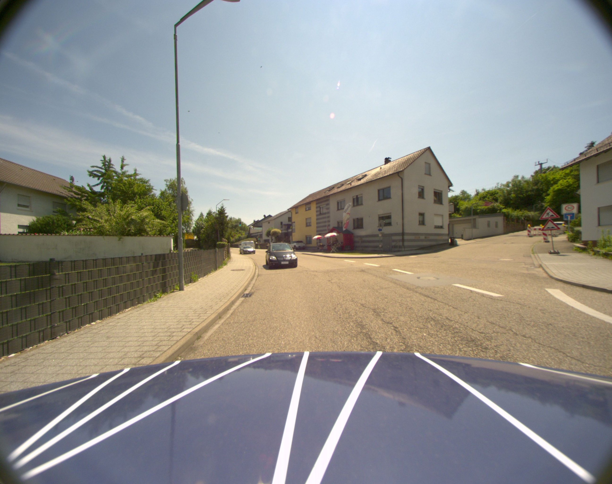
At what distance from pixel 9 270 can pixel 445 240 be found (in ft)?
110

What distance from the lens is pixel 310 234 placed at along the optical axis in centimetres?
3537

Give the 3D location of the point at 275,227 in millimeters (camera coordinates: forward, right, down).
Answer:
(58220, -8615, -4540)

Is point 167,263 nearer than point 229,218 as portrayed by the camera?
Yes

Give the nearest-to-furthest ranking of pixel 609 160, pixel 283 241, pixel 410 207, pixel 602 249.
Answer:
1. pixel 602 249
2. pixel 609 160
3. pixel 410 207
4. pixel 283 241

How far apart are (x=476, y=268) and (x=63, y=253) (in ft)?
77.9

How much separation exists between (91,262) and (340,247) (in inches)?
831

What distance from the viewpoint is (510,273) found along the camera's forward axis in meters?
9.08

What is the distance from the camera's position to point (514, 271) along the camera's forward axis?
947 centimetres

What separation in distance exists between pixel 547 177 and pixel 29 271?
83.4 m

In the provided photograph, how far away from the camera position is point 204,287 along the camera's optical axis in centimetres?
788

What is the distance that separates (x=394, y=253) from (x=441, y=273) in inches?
401

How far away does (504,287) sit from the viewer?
6.80m

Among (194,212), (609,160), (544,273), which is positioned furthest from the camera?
(194,212)

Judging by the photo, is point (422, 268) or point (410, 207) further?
point (410, 207)

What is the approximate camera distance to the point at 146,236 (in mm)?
14792

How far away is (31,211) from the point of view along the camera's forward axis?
20221 millimetres

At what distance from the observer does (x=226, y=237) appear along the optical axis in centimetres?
2154

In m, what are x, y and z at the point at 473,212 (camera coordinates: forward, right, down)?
(39.05, 30.18, -5.81)

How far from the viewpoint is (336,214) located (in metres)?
29.5

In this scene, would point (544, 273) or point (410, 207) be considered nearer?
point (544, 273)

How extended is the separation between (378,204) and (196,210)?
2521 cm

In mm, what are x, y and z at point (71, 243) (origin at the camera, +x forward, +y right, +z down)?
(13396, -14708, -79)
